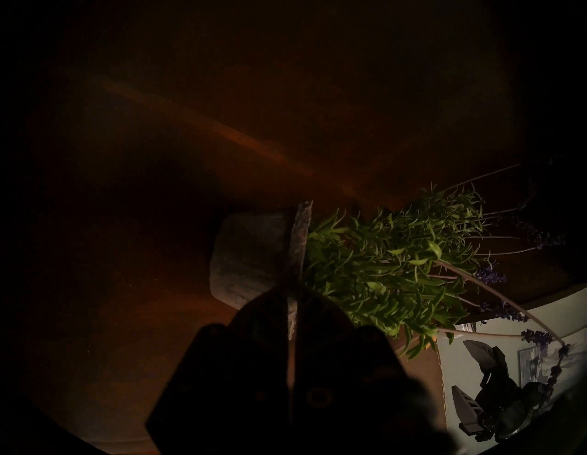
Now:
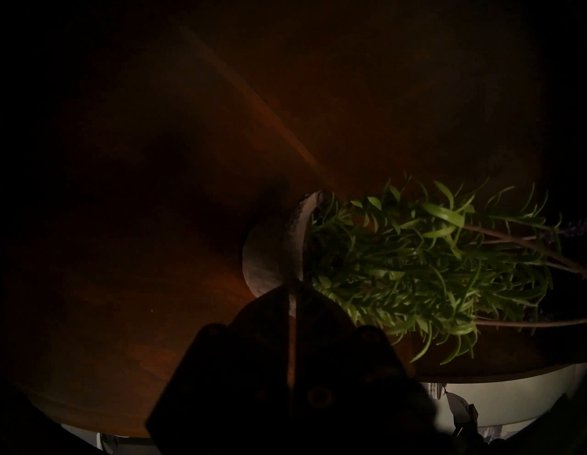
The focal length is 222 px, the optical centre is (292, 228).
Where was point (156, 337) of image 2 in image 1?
[100, 374]
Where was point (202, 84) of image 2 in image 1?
[88, 112]
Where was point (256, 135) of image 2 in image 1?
[163, 138]
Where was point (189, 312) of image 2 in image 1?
[125, 344]
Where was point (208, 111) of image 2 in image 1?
[98, 136]
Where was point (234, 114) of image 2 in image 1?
[129, 126]
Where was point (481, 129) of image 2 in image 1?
[417, 45]
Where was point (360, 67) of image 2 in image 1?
[242, 24]
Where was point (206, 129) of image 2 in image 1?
[99, 155]
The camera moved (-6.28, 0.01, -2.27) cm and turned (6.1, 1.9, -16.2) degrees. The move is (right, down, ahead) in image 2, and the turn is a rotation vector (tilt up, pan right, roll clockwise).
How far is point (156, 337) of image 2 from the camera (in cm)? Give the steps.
In image 1: (100, 374)
Lens distortion: too large to triangulate
Depth by eye ≈ 11.5 cm
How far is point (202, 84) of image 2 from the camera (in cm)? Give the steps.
In image 1: (88, 112)
Lens distortion: too large to triangulate
Depth by eye ≈ 17.2 cm
